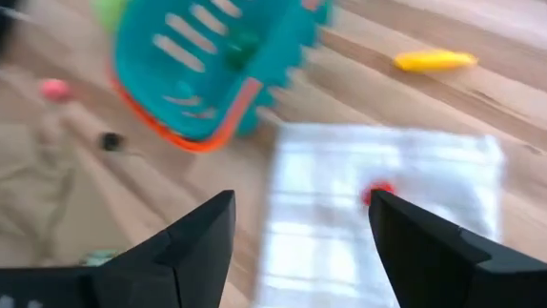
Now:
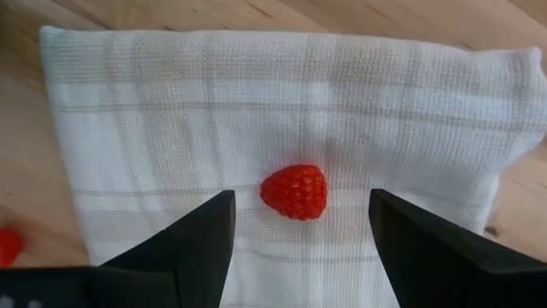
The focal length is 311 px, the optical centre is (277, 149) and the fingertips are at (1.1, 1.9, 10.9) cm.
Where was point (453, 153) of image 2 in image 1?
[458, 174]
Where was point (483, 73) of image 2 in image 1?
[465, 143]
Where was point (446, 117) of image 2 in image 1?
[451, 159]
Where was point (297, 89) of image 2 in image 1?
[382, 148]
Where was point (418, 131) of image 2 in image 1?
[439, 165]
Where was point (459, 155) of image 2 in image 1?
[461, 176]
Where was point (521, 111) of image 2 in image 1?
[485, 157]
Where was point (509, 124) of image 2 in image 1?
[482, 163]
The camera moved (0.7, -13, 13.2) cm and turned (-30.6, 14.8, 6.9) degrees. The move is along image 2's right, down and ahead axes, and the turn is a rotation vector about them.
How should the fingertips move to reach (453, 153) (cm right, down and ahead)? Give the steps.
In image 1: (458, 174)
Lens distortion: small
Corrected for the turn = (458, 174) rotated by (30.6, -14.8, -6.9) degrees = (367, -15)
Parallax in y = -15 - 153 = -168 px
Pixels from centre = -15 - 149 = -164 px
Depth = (focal length × move down - pixels from centre × move ahead) / parallax = (311 × (-13) - (-164) × 13.2) / (-168) = (-4043 - (-2164.8)) / (-168) = -1878.2 / (-168) = 11.2 cm
Right of the camera = (x - centre x) × depth / focal length = (453 - 277) × 11.2 / 311 = 6.3 cm
Down from the camera = (y - centre y) × depth / focal length = (153 - 149) × 11.2 / 311 = 0.1 cm
From the fingertips = (right, down, depth) - fingertips = (6.3, 0.1, 11.2) - (1.1, 1.9, 10.9) = (5.2, -1.8, 0.3) cm
Is that point where the fingertips would close? no
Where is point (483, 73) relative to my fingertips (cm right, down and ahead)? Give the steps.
In image 1: (465, 143)
Lens distortion: small
Corrected for the turn = (465, 143) rotated by (30.6, -14.8, -6.9) degrees = (377, -52)
Parallax in y = -52 - 73 = -125 px
Pixels from centre = -52 - 149 = -201 px
Depth = (focal length × move down - pixels from centre × move ahead) / parallax = (311 × (-13) - (-201) × 13.2) / (-125) = (-4043 - (-2653.2)) / (-125) = -1389.8 / (-125) = 11.1 cm
Right of the camera = (x - centre x) × depth / focal length = (483 - 277) × 11.1 / 311 = 7.4 cm
Down from the camera = (y - centre y) × depth / focal length = (73 - 149) × 11.1 / 311 = -2.7 cm
From the fingertips = (right, down, depth) - fingertips = (7.4, -2.7, 11.1) - (1.1, 1.9, 10.9) = (6.3, -4.6, 0.2) cm
Is that point where the fingertips would close? no
